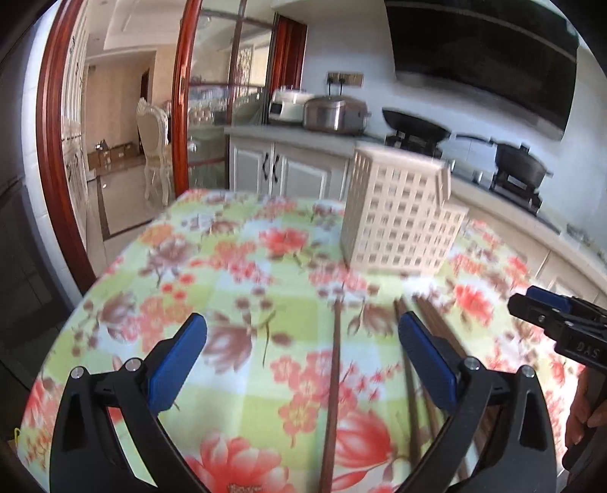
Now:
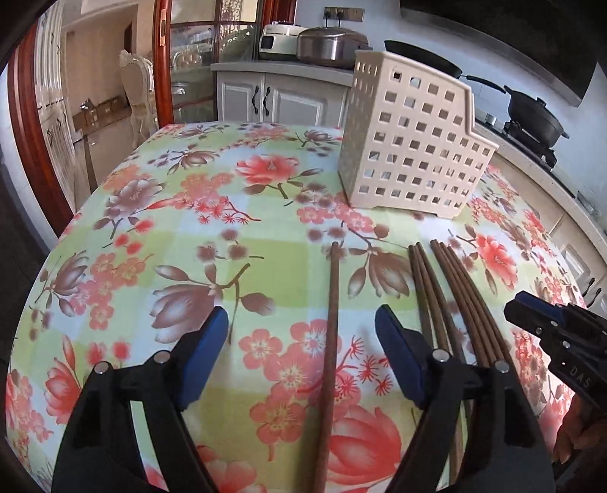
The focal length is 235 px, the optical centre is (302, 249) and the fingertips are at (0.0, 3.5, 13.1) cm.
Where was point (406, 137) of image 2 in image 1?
[391, 217]
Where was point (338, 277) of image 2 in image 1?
[340, 322]
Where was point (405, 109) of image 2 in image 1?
[389, 195]
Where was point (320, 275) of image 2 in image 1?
[327, 321]
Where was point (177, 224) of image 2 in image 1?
[215, 281]
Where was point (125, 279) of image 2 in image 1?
[174, 318]
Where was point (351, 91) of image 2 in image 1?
[352, 164]
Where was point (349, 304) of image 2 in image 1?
[348, 341]
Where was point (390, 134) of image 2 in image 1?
[378, 216]
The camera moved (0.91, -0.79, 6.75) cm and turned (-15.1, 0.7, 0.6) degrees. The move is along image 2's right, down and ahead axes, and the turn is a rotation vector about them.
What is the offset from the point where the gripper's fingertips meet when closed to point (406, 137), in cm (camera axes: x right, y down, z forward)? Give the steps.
Same point in image 1: (391, 217)
Lens distortion: too large to triangulate
Depth by eye ~ 16.6 cm
Right of the camera ~ 8.7 cm
Down from the camera ~ -9.3 cm
Offset = (right, down, depth) - fingertips = (8.7, -9.3, 16.6) - (0.0, 3.5, 13.1) = (8.7, -12.8, 3.5) cm
Is that point where the fingertips would close? no
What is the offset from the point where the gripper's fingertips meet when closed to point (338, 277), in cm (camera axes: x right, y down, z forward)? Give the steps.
Same point in image 1: (340, 322)
Lens distortion: too large to triangulate
Depth by eye ~ 16.8 cm
Right of the camera = (x - centre x) * depth / focal length = (338 - 302) * 16.8 / 235 = 2.6 cm
Down from the camera = (y - centre y) * depth / focal length = (277 - 249) * 16.8 / 235 = 2.0 cm
Offset = (right, down, depth) - fingertips = (2.6, 2.0, 16.8) - (0.0, 3.5, 13.1) = (2.6, -1.5, 3.7) cm
Is that point where the fingertips would close? no
